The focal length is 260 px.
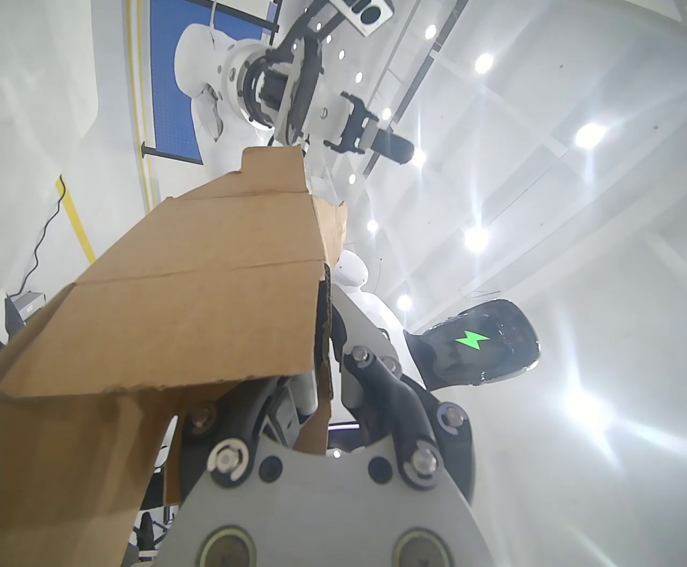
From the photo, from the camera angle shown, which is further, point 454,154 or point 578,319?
point 454,154

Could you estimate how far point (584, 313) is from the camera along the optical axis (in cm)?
324.8

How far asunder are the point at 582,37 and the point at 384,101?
11.294 ft

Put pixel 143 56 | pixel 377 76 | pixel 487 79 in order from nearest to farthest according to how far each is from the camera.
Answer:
pixel 143 56, pixel 487 79, pixel 377 76

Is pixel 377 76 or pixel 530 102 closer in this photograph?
pixel 530 102

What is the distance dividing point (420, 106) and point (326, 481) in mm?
6431

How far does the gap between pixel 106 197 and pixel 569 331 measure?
544.0 centimetres

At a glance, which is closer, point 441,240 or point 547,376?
point 547,376

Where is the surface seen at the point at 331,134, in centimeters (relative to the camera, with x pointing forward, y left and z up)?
(23.7, -0.3, 14.4)

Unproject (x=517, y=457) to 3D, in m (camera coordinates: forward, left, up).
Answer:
(3.434, -2.682, -2.397)

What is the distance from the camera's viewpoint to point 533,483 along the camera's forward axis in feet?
10.618

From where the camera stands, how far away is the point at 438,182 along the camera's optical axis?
4851 mm

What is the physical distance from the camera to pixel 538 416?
338.2 centimetres

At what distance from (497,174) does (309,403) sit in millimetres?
5238

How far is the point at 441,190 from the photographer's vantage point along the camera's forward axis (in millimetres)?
4805

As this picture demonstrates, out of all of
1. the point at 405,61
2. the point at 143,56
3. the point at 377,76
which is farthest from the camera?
the point at 377,76

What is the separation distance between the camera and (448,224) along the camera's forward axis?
4.688 m

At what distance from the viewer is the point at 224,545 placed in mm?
46

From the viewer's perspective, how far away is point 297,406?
0.095 meters

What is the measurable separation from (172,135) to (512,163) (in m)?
4.820

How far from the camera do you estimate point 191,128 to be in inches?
107.91

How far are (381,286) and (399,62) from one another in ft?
15.243

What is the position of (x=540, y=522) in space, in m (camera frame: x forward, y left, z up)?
(3.078, -2.850, -3.148)
